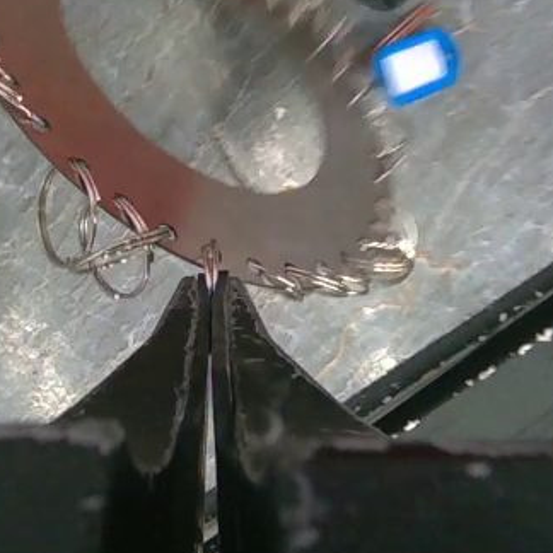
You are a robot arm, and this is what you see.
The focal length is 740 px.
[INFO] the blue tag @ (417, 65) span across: 2.4 centimetres.
